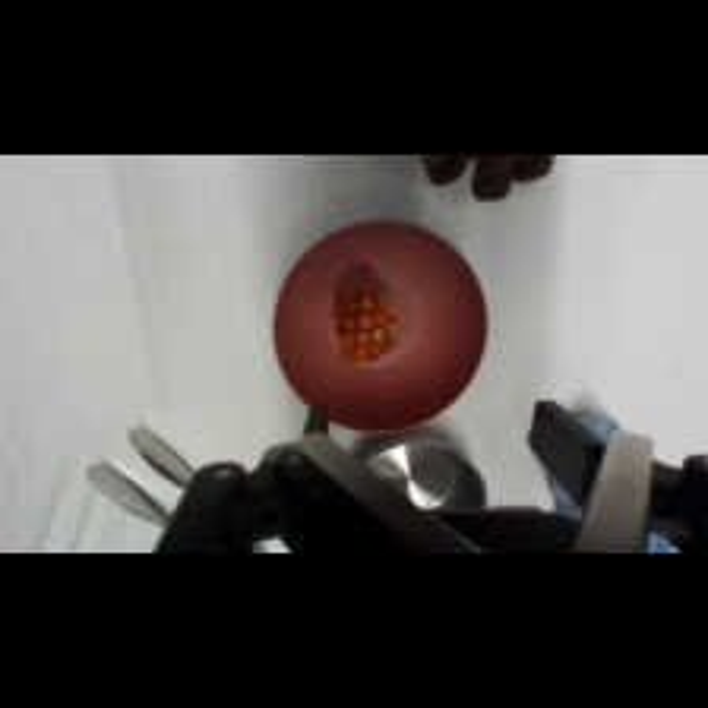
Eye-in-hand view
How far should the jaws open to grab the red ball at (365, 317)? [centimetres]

5.9

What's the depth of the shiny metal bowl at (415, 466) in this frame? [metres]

0.397

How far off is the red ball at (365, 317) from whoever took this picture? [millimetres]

352

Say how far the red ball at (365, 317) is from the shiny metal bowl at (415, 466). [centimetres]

16.5

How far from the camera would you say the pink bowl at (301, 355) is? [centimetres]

33.7

